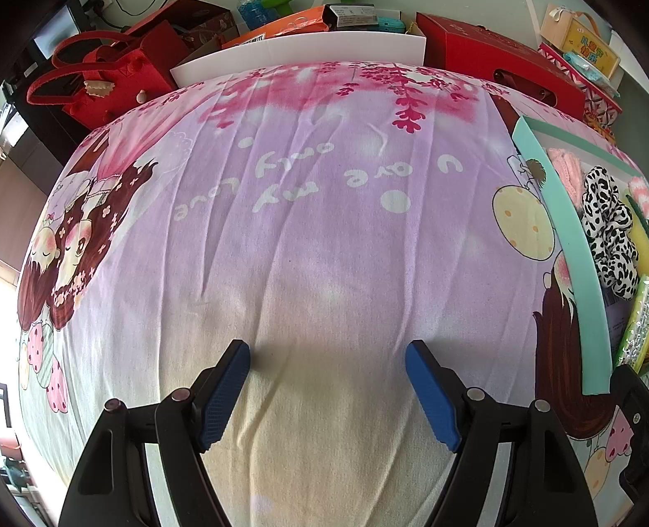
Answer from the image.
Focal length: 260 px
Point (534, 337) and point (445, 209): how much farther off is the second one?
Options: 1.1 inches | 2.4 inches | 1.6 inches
1.6 inches
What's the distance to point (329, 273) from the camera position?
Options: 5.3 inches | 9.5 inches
5.3 inches
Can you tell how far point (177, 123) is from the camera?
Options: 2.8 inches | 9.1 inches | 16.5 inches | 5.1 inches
9.1 inches
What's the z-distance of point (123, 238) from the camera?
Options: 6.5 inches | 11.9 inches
6.5 inches
